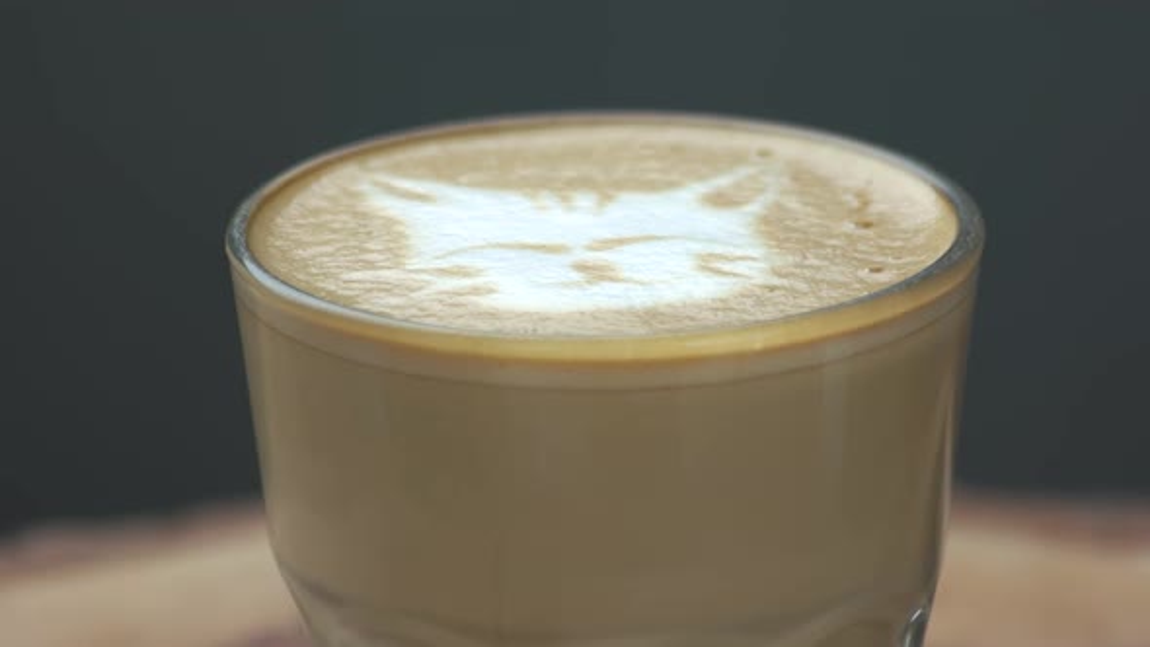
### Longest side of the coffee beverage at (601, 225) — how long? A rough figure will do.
3 inches

